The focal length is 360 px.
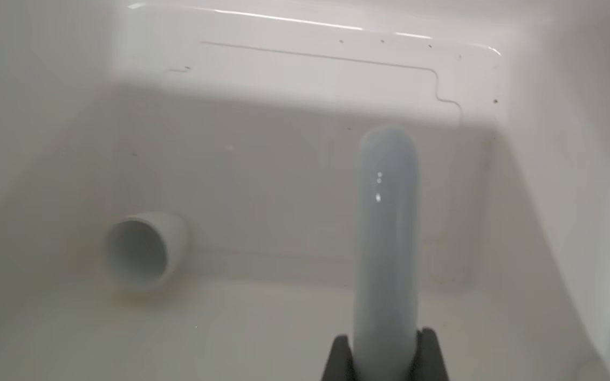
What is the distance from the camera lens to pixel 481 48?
0.238 metres

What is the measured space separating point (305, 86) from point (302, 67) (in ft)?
0.042

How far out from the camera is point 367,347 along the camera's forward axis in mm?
83

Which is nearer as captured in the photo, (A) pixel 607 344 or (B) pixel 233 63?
(A) pixel 607 344

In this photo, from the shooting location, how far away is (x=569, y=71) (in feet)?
0.549

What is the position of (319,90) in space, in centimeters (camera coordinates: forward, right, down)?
(25.7, 1.1, -6.8)

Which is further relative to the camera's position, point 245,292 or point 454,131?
point 245,292

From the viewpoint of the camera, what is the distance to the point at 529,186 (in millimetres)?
206

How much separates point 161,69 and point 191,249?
0.397 feet

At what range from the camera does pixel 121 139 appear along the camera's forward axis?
0.919 feet

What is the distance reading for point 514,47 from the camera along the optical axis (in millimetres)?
223

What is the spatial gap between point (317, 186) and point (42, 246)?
0.522ft

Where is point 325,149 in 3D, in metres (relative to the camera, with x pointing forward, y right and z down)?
(0.264, 0.016, -0.029)

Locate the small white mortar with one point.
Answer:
[143,253]

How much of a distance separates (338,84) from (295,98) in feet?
0.104

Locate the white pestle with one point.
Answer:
(388, 234)

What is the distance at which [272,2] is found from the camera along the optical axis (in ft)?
0.826

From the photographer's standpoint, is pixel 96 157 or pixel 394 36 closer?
pixel 394 36

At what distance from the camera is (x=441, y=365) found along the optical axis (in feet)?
0.263
